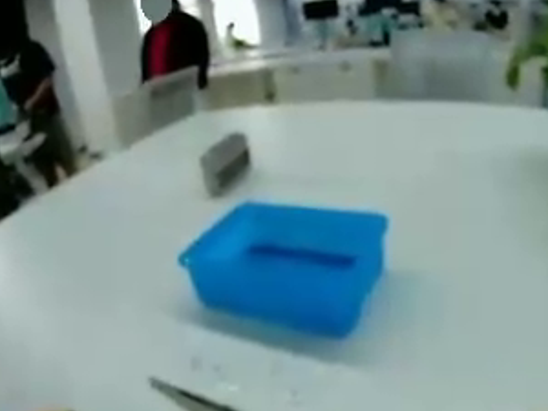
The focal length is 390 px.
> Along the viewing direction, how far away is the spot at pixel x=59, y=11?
3510 millimetres
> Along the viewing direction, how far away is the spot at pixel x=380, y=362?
269 millimetres
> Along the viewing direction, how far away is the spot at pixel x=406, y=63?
1513 millimetres
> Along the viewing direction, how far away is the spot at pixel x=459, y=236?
399 millimetres
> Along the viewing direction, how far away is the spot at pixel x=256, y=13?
5534 millimetres
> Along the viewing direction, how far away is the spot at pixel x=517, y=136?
669 millimetres
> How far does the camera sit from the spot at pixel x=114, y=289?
420 millimetres
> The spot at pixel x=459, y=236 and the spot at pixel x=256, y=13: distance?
5985 millimetres
